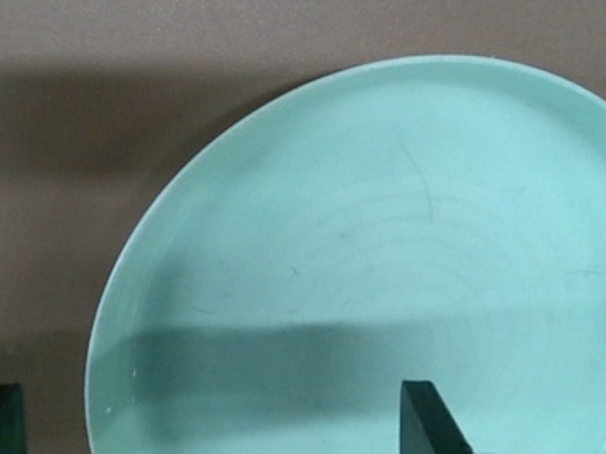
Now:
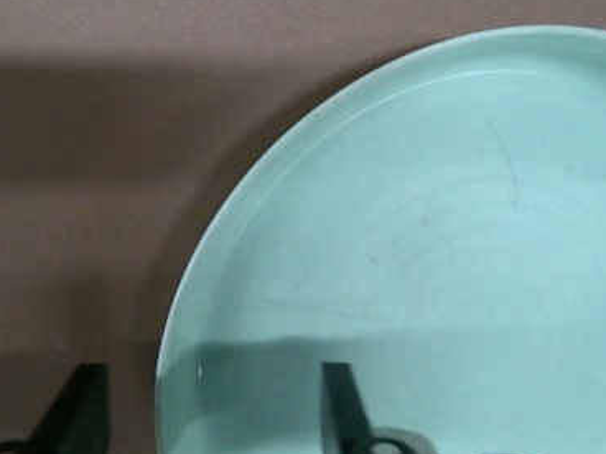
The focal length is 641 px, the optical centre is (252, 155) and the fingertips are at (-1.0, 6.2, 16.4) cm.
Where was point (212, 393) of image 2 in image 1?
[144, 389]
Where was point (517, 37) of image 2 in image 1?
[420, 65]
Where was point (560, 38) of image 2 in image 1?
[462, 66]
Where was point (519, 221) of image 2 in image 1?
[435, 233]
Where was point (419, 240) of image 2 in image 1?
[338, 253]
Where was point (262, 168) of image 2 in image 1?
[180, 188]
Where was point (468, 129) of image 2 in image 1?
[380, 149]
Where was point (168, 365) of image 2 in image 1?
[96, 367]
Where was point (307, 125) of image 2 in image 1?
[220, 148]
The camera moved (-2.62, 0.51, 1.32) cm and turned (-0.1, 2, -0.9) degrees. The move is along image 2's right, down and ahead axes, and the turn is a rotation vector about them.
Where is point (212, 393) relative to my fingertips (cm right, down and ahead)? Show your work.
Same point in image 1: (144, 389)
Lens distortion: small
With the camera's turn undone = (144, 389) rotated by (0.1, -2, 0.9) degrees = (117, 387)
Parallax in x = 117 - 212 = -95 px
Pixels from centre = 117 - 252 = -135 px
Depth = (focal length · move right - pixels from centre · move ahead) / parallax = (641 · (-2.62) - (-135) · 1.32) / (-95) = (-1679.42 - (-178.2)) / (-95) = -1501.22 / (-95) = 15.8 cm
Right of the camera = (x - centre x) · depth / focal length = (212 - 252) · 15.8 / 641 = -1.0 cm
Down from the camera = (y - centre y) · depth / focal length = (393 - 155) · 15.8 / 641 = 5.9 cm
From the fingertips = (right, down, depth) - fingertips = (-1.0, 5.9, 15.8) - (-1.0, 6.2, 16.4) = (0.0, -0.3, -0.6) cm
Between the fingers? yes
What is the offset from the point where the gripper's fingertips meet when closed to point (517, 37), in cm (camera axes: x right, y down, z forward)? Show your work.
Same point in image 1: (420, 65)
Lens distortion: small
With the camera's turn undone = (420, 65) rotated by (0.1, -2, 0.9) degrees = (398, 67)
Parallax in x = 398 - 517 = -119 px
Pixels from centre = 398 - 252 = 146 px
Depth = (focal length · move right - pixels from centre · move ahead) / parallax = (641 · (-2.62) - 146 · 1.32) / (-119) = (-1679.42 - 192.72) / (-119) = -1872.14 / (-119) = 15.7 cm
Right of the camera = (x - centre x) · depth / focal length = (517 - 252) · 15.7 / 641 = 6.5 cm
Down from the camera = (y - centre y) · depth / focal length = (37 - 155) · 15.7 / 641 = -2.9 cm
From the fingertips = (right, down, depth) - fingertips = (6.5, -2.9, 15.7) - (-1.0, 6.2, 16.4) = (7.5, -9.1, -0.7) cm
Between the fingers? no
